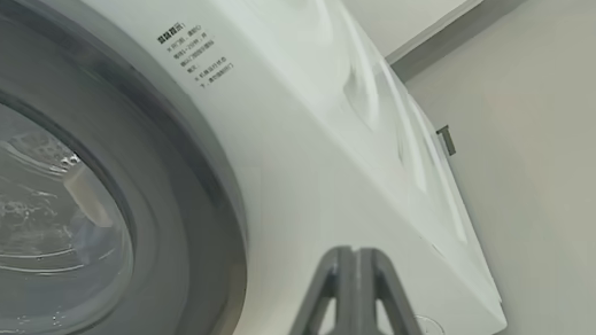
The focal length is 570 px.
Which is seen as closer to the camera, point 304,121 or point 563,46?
point 304,121

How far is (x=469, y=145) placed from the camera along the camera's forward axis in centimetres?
80.9

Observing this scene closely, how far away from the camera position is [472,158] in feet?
2.572

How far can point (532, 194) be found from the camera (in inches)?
26.29

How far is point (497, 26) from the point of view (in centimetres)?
97.0

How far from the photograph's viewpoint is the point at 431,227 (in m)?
0.488

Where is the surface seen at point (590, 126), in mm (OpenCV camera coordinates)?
(358, -50, 681)

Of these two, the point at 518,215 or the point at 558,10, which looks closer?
the point at 518,215

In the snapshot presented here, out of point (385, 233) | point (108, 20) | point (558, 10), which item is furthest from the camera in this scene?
point (558, 10)

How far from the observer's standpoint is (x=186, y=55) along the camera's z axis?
363 mm

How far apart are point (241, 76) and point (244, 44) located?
0.85 inches

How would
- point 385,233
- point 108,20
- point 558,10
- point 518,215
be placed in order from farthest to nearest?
point 558,10 → point 518,215 → point 385,233 → point 108,20

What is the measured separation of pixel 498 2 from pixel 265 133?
2.576 ft

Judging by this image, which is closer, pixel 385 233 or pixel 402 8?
pixel 385 233

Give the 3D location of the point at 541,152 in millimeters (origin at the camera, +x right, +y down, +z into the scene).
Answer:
(307, -20, 706)

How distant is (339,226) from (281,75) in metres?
0.135

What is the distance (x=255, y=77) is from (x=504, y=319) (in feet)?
1.140

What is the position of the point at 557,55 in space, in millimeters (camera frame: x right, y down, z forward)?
(375, -162, 813)

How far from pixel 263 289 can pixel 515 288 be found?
0.937 ft

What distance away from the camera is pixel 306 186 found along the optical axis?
42.3 centimetres

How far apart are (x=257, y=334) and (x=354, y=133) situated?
0.694 feet

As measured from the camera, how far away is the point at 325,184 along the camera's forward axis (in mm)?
423

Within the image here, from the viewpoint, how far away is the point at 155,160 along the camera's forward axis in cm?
37.4
